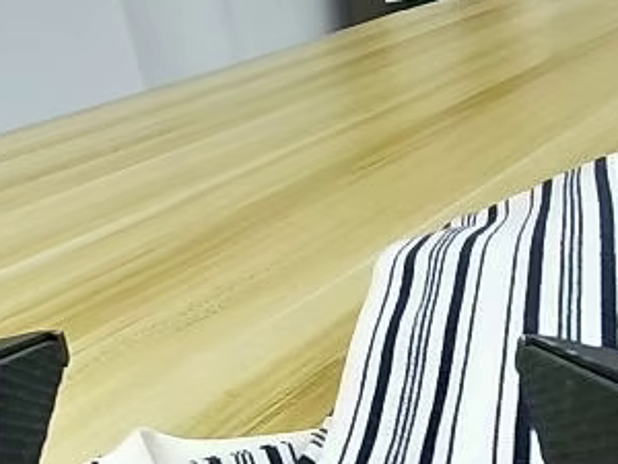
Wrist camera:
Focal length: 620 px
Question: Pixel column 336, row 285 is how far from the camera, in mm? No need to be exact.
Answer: 281

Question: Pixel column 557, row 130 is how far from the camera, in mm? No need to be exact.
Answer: 441

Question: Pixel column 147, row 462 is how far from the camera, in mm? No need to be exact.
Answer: 187

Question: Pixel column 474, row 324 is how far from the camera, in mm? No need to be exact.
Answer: 184

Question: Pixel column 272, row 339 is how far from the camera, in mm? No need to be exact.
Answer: 247

